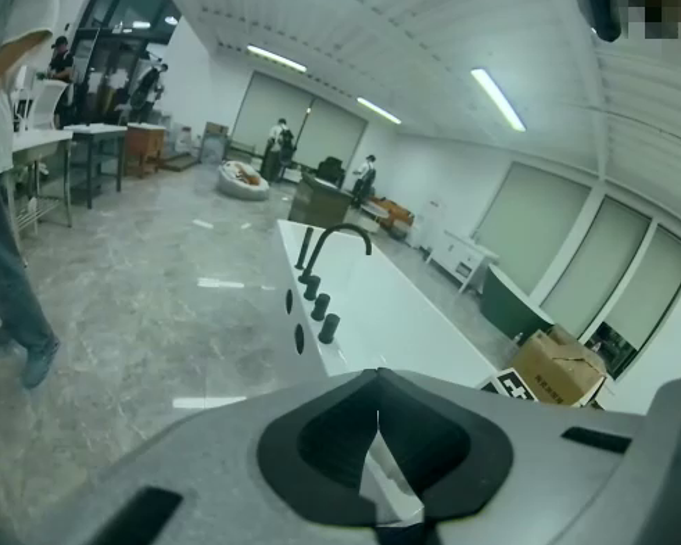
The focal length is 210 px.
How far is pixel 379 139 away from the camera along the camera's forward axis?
562.6cm

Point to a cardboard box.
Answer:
(561,366)

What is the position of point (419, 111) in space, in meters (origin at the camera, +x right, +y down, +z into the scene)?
(1.638, -3.559, 3.699)

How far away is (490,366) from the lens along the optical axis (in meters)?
0.732

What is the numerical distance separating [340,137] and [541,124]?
5.111 meters

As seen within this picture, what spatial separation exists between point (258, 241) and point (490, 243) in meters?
3.755

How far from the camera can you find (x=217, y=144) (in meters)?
4.376

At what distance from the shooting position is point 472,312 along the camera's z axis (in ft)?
8.547

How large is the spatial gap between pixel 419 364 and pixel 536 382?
1.465 metres

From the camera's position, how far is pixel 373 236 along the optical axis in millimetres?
4046

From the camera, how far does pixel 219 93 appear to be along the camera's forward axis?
399.8 centimetres

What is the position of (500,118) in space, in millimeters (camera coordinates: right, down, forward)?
(2466, -2491, 2295)

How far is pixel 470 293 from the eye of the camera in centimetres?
326.4

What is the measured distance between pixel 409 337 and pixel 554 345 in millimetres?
1820

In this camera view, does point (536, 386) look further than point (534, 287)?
No

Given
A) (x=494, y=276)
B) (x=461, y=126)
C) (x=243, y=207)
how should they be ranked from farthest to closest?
(x=461, y=126) > (x=243, y=207) > (x=494, y=276)

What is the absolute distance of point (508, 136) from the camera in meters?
2.579

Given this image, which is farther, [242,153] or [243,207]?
[242,153]
